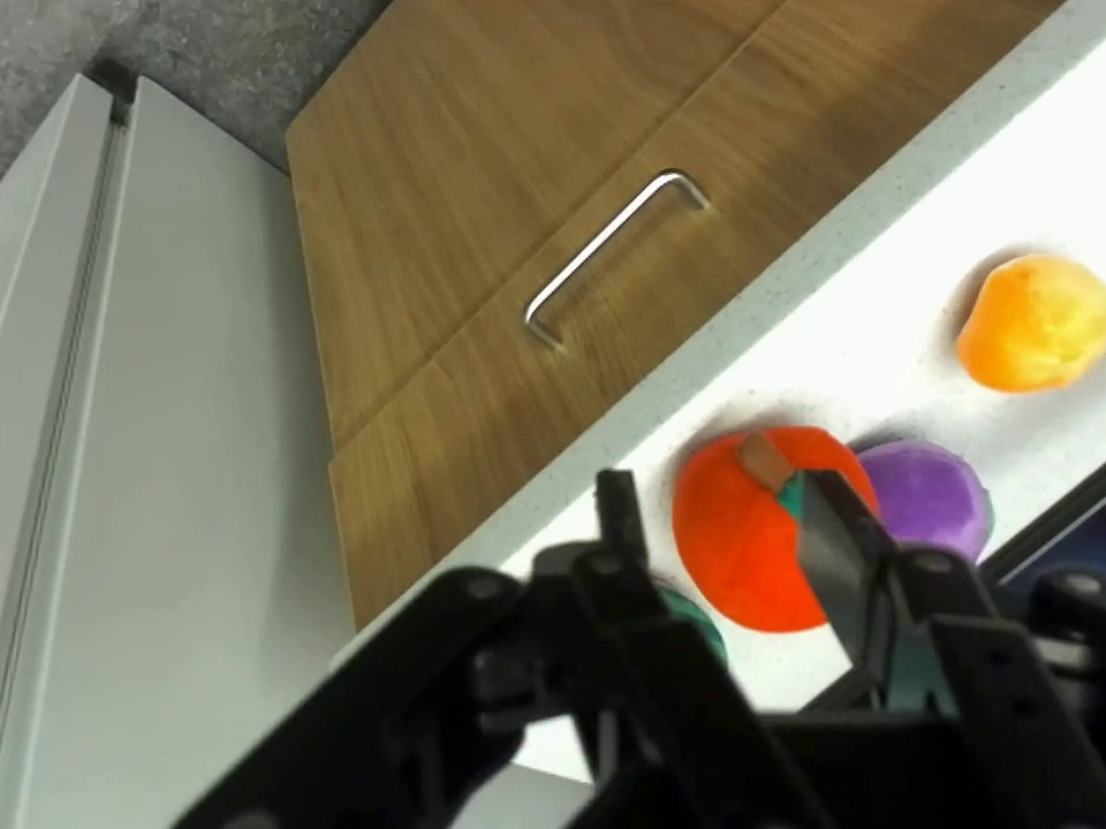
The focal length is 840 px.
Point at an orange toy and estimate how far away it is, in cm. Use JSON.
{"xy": [733, 522], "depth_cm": 31.3}
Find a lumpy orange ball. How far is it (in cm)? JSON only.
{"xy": [1035, 335], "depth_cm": 30.9}
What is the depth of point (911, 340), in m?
0.34
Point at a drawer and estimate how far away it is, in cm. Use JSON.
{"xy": [850, 70], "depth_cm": 37.8}
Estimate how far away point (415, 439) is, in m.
0.47
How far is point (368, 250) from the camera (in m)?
0.64
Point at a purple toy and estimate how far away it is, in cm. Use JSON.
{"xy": [928, 485], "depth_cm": 34.5}
